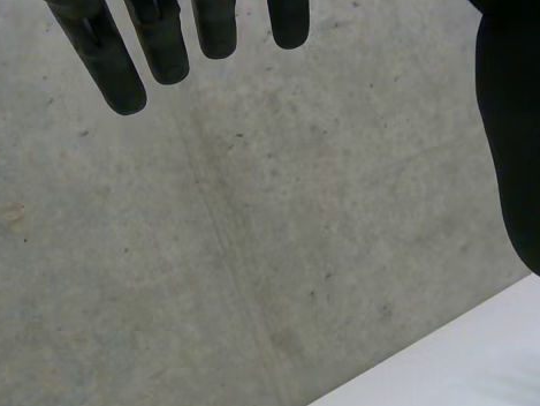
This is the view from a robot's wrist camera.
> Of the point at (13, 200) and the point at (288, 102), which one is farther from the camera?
The point at (288, 102).
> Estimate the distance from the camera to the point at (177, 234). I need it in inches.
26.2 inches.
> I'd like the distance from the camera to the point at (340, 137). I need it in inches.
30.1 inches.
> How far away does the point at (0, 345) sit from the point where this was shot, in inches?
22.9 inches.
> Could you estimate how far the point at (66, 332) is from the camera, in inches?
23.8 inches.
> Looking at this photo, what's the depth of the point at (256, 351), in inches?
26.7 inches.
